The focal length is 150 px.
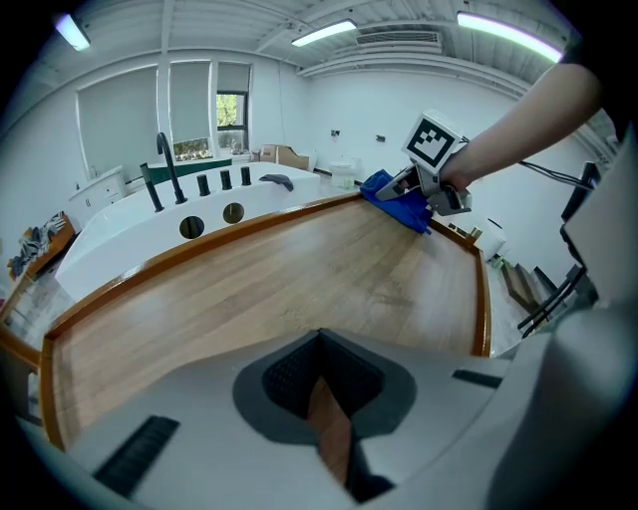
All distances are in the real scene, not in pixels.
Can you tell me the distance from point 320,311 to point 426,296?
12.5cm

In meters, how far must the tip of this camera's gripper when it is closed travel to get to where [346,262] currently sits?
0.081

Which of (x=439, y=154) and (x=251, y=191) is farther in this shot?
(x=251, y=191)

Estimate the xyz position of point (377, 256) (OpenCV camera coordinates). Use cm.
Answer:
(7.6, 0.0, 18.7)

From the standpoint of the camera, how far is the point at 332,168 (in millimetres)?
2666

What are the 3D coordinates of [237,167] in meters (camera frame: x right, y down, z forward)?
(-0.663, -0.733, 1.056)

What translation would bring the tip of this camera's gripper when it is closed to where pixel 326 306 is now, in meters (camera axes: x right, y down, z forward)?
(-0.001, -0.009, 0.019)

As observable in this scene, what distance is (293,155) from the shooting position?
8.471ft

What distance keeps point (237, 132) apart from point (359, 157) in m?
2.918

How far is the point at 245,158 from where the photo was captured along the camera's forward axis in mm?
2991

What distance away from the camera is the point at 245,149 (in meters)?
3.096

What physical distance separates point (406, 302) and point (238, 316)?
0.524ft

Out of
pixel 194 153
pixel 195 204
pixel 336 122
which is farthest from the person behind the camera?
pixel 336 122

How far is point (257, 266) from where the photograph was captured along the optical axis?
5.83 inches

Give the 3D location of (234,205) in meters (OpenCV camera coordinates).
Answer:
(-0.399, -0.244, 0.651)

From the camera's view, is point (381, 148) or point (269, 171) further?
point (381, 148)

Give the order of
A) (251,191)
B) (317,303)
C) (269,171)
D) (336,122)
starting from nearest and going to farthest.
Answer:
(317,303) → (251,191) → (269,171) → (336,122)

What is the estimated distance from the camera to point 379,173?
29.0cm

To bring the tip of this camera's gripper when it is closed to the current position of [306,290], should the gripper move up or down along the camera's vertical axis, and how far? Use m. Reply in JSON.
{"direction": "up", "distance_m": 0.022}

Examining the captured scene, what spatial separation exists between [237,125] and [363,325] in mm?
4410

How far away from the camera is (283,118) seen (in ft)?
9.664

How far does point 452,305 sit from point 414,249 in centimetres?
10.0

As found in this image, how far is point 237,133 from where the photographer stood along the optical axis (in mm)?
2758

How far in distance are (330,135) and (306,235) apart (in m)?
4.133

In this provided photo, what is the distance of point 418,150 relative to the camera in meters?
0.169

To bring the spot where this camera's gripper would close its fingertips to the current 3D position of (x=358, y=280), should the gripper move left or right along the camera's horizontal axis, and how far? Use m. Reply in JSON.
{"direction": "right", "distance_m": 0.034}

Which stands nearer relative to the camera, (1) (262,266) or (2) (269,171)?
(1) (262,266)
